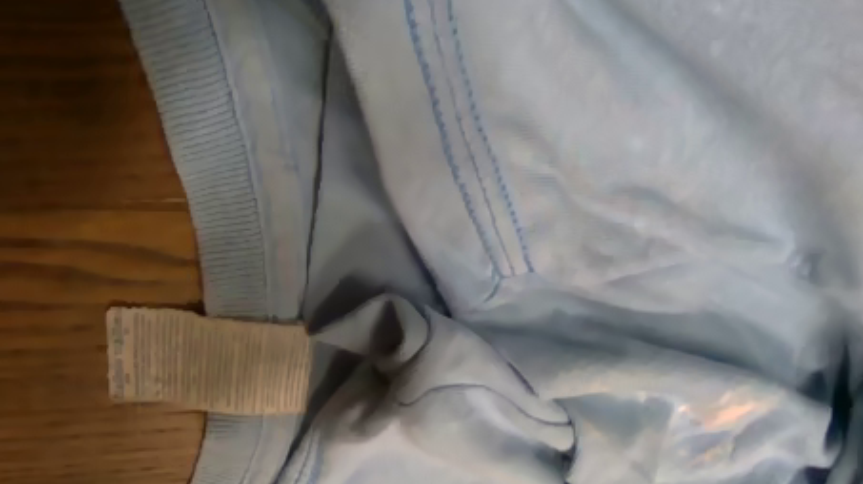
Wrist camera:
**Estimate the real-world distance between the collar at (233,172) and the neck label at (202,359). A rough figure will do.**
2 inches.

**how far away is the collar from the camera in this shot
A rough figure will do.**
5 inches.

